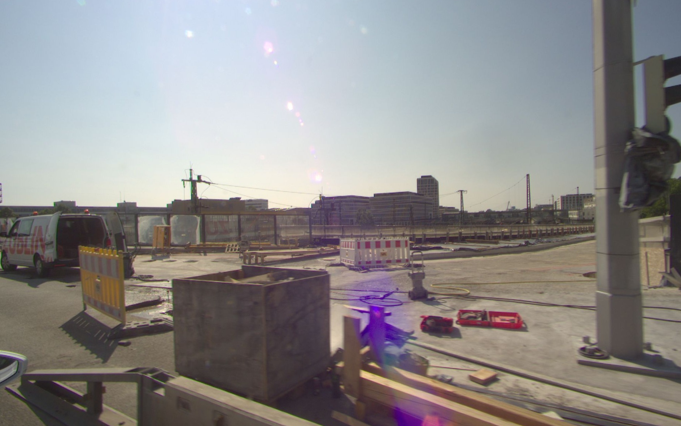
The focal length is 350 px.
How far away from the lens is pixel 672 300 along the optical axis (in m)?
6.25

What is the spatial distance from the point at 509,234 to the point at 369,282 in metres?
24.3

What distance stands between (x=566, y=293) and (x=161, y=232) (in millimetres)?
17238

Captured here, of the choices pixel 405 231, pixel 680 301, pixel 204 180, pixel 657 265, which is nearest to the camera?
pixel 680 301

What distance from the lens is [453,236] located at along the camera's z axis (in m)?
25.5

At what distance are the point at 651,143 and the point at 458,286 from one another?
17.7 ft

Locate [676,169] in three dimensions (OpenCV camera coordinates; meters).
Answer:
(3.43, -0.43, 3.62)

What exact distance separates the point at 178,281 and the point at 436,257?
11812 millimetres

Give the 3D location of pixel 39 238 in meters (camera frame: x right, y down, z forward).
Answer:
(-9.75, 0.80, 11.49)

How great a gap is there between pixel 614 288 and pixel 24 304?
973cm

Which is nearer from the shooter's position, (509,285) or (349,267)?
(509,285)

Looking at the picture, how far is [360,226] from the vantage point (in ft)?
73.4

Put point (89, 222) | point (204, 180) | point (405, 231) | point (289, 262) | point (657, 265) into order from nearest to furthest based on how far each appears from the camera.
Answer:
point (657, 265) → point (89, 222) → point (289, 262) → point (405, 231) → point (204, 180)

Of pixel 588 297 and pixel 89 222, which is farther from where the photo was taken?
pixel 89 222

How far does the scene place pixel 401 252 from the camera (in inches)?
559

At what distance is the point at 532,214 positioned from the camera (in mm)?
73298

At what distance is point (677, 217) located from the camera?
8.42 metres

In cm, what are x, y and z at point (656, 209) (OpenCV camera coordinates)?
(345, -4, 386)

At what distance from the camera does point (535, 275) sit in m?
10.7

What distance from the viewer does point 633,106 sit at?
12.8 ft

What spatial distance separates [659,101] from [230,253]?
1797 cm

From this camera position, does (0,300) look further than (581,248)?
No

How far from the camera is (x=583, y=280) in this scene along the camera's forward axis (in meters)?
9.09
